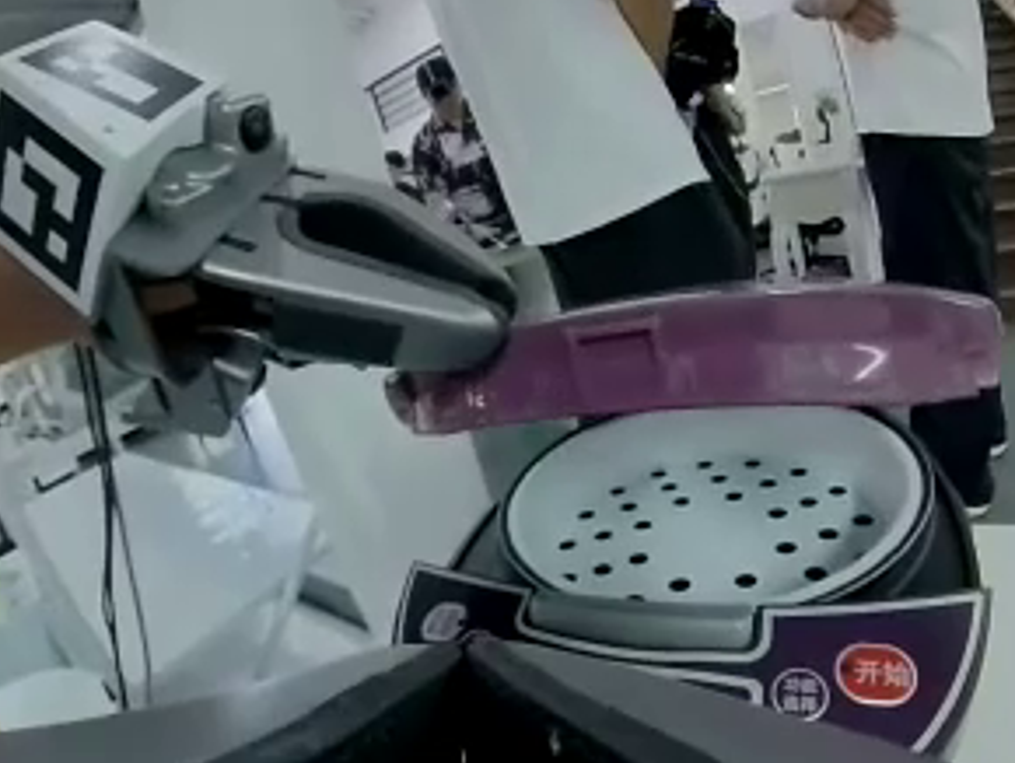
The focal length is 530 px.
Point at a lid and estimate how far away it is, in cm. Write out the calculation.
Pixel: (747, 344)
Edge pixels: (690, 294), (697, 406)
Apparent span = √((697 − 690)² + (406 − 294)²) = 112 px
Physical span ≈ 3.4 cm
Distance from the camera = focal length × physical span ÷ apparent span = 530 × 3.4 ÷ 112 = 16.1 cm
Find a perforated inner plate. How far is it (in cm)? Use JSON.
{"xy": [670, 505], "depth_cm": 33.4}
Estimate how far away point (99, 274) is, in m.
0.148
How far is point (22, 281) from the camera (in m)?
0.169
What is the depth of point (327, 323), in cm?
17.1
